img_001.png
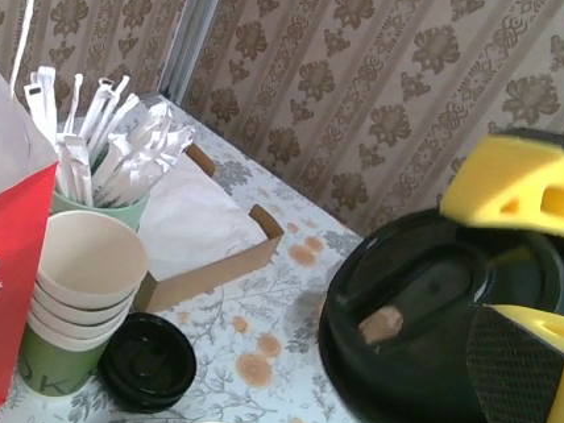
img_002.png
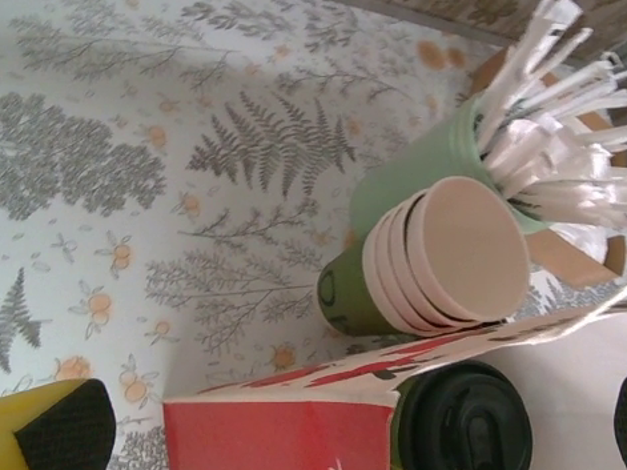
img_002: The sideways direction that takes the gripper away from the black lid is left.
